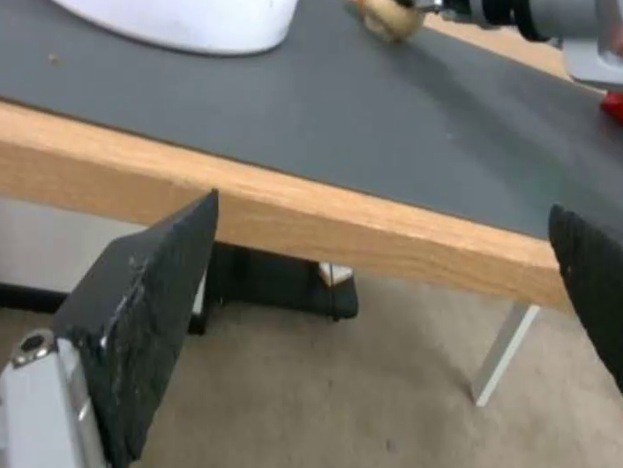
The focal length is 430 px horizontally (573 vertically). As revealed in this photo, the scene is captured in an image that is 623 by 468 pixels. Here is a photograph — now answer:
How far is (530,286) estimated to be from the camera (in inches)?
10.53

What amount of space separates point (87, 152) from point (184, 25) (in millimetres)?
105

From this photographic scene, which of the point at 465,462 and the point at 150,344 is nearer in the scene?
the point at 150,344

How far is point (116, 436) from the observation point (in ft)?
0.277

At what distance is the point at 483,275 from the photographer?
0.262m

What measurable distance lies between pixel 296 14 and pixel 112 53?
216 millimetres

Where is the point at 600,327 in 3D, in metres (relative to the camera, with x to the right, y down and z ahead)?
(0.070, 0.017, 0.098)

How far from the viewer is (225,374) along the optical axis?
1.104m

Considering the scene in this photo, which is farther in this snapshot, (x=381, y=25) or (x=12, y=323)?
(x=12, y=323)

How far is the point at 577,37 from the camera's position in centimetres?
30.1

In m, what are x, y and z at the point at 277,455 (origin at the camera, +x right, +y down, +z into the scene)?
(-0.075, 0.379, 1.000)

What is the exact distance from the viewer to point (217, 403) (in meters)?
1.051

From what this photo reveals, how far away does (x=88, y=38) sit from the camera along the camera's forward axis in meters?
0.280

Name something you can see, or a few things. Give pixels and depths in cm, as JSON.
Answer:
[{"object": "bag", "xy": [389, 0], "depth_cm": 45.8}]

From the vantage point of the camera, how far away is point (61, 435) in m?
0.067

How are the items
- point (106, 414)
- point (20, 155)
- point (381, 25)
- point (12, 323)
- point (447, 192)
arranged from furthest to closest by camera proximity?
point (12, 323) → point (381, 25) → point (447, 192) → point (20, 155) → point (106, 414)

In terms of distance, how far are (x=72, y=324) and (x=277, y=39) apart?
0.977 ft

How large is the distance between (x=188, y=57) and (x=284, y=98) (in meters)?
0.069
